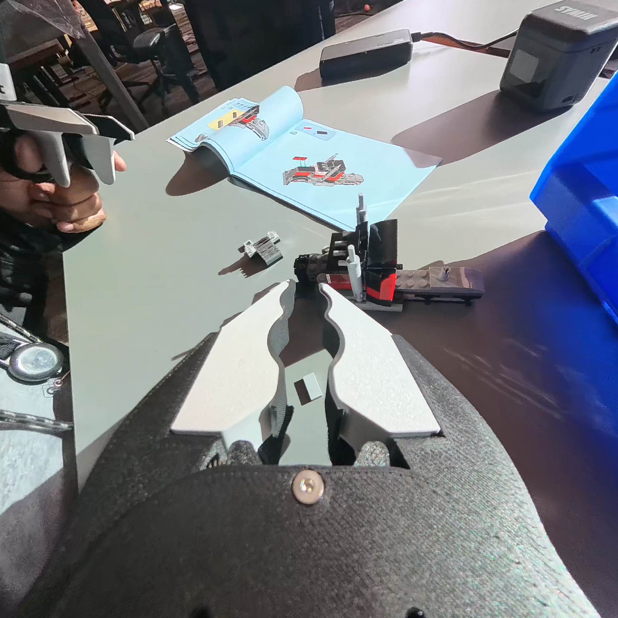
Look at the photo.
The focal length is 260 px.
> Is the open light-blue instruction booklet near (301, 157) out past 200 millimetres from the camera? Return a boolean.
true
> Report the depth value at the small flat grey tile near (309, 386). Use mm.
167 millimetres
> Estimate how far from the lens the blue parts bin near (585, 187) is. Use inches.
5.7 inches
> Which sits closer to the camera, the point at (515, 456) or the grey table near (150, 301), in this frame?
the point at (515, 456)
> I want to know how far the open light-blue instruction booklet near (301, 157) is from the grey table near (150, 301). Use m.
0.226 metres
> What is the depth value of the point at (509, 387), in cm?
14.8 centimetres
